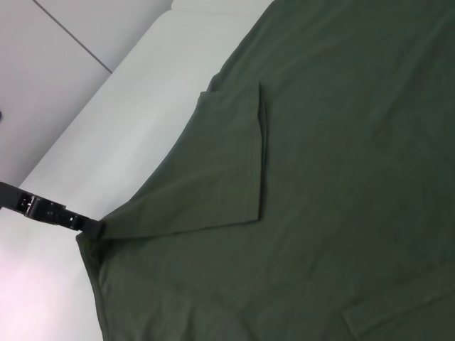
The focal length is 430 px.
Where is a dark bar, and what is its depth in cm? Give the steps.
Position in the image: (89, 226)
Opposite edges: (46, 222), (53, 201)
Span in pixels = √((53 − 46)² + (222 − 201)²) = 22 px
Real span ≈ 2.4 cm
Distance = focal length × real span / span in pixels = 430 × 2.4 / 22 = 46.9 cm
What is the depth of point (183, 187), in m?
0.497
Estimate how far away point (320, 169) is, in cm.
40.1
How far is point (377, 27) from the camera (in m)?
0.460
